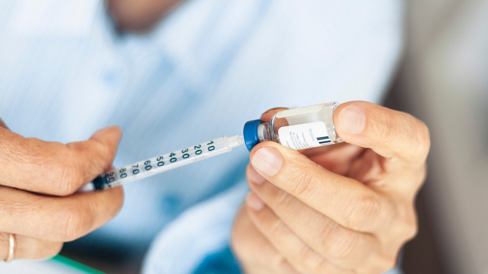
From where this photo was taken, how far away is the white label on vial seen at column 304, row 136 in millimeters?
152
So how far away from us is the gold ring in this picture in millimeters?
160
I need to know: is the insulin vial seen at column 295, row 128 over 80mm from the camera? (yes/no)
yes
